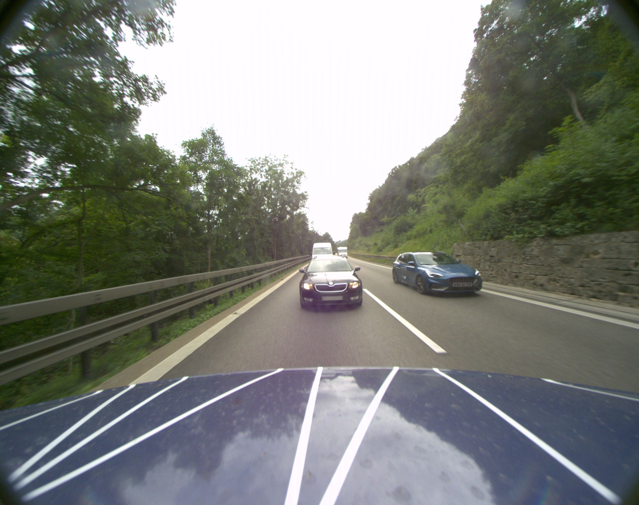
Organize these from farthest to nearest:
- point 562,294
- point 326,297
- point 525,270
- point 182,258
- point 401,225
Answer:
point 401,225 → point 182,258 → point 525,270 → point 562,294 → point 326,297

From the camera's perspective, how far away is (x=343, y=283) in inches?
285

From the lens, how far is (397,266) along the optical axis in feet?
32.9

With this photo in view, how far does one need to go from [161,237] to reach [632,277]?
74.2 feet

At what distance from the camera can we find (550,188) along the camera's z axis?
21.5ft

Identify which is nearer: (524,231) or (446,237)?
(524,231)

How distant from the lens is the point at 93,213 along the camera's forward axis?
10.8 meters

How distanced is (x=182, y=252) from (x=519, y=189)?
21235 mm

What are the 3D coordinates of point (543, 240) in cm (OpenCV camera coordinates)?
(702, -46, 707)

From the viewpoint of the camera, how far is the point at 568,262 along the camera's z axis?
6.35m

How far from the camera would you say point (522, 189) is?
8.42 metres

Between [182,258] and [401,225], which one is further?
[401,225]

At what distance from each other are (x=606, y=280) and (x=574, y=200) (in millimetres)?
2381

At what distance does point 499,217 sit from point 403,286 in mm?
4836

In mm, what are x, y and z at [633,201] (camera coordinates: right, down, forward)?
(7318, -1246, 5246)

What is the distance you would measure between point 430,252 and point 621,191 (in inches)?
525

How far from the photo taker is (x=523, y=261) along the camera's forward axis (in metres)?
7.81

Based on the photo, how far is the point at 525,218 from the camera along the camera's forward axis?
26.5ft

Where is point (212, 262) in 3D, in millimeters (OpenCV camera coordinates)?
(-9473, 646, 19616)

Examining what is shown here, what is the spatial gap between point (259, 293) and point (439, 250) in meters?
14.2

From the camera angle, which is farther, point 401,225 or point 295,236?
point 295,236

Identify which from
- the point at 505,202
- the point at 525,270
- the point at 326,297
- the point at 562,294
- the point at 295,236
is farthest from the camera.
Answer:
the point at 295,236

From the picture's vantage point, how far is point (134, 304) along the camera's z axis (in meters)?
3.96
